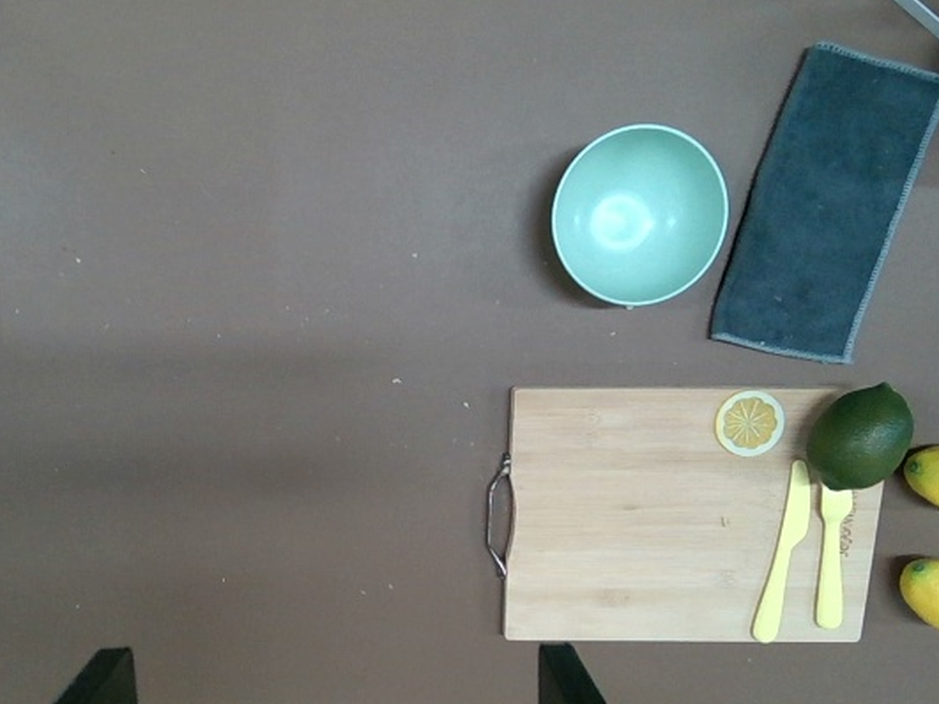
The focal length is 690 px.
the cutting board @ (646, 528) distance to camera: 61 cm
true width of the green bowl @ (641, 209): 13 cm
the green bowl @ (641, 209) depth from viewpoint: 55 cm
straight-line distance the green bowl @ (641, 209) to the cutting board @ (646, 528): 27 cm
